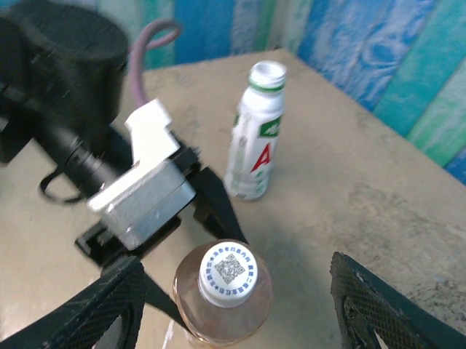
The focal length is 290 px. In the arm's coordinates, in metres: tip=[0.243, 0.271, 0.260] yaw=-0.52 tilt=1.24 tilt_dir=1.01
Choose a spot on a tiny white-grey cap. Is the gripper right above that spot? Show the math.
Tiny white-grey cap: at (227, 271)
Where the gripper would land: (221, 326)
Offset right in the picture ≈ 0.001 m
Offset up in the picture ≈ 0.019 m
Picture right, in the arm's axes = (cos(yaw), sin(yaw)) = (cos(-0.52), sin(-0.52)) = (0.868, -0.497)
Picture up, in the arm's axes = (-sin(yaw), cos(yaw)) = (0.497, 0.868)
Move = offset right × picture right + offset up × picture up = 0.001 × (0.868, -0.497) + 0.019 × (0.497, 0.868) = (0.010, 0.016) m
Target = tip + move = (0.243, 0.271) + (0.010, 0.016) = (0.253, 0.287) m
Length of the move = √(0.010² + 0.016²) = 0.019 m
Lined up (within 0.02 m)? 0.019 < 0.02, so yes
